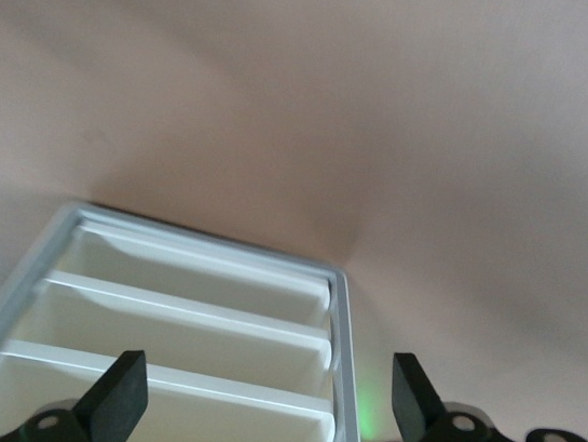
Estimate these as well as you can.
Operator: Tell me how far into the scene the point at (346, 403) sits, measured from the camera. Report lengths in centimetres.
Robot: 33.8 centimetres.
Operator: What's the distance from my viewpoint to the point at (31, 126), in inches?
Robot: 14.2 inches.
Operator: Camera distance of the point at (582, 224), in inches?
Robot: 15.3 inches.
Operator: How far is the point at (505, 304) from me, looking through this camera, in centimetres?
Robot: 47.0 centimetres.
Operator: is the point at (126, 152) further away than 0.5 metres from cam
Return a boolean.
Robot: False
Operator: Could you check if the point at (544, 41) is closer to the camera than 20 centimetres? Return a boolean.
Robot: False
